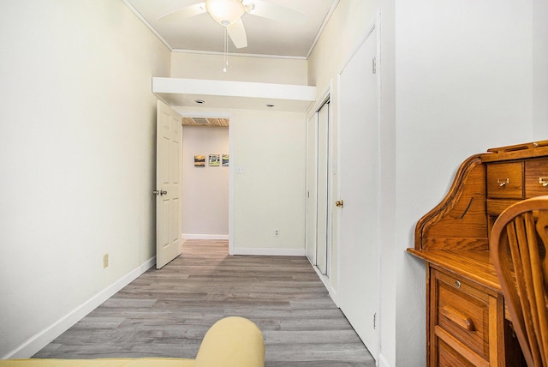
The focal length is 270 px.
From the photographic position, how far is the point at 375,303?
61.3 inches

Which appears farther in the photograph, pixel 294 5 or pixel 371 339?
pixel 294 5

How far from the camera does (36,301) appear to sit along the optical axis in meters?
1.64

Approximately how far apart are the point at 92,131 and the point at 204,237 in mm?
3402

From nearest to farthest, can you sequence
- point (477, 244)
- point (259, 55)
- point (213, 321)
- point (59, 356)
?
point (477, 244)
point (59, 356)
point (213, 321)
point (259, 55)

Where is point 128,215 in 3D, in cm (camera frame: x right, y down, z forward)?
(-148, 33, 274)

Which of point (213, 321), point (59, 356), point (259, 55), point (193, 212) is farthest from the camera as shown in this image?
point (193, 212)

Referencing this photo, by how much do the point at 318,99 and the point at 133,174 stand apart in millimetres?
2214

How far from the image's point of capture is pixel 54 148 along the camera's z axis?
70.0 inches

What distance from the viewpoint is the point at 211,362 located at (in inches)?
24.0

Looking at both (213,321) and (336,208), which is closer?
(213,321)

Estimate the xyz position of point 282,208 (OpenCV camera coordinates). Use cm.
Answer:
(12, 37, 400)

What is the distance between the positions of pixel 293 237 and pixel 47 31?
3.36 meters

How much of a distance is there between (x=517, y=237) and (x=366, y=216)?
1226mm

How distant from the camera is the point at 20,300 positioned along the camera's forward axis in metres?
1.54

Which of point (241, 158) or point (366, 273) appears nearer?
point (366, 273)

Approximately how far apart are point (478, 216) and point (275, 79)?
10.8 feet

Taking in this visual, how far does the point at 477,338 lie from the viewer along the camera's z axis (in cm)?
91

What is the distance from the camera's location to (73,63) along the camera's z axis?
1.95m

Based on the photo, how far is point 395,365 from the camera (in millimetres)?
1295

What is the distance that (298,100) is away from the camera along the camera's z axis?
3.43 meters

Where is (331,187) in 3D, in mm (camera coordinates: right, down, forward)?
(549, 37, 2564)

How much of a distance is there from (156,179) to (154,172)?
0.42ft
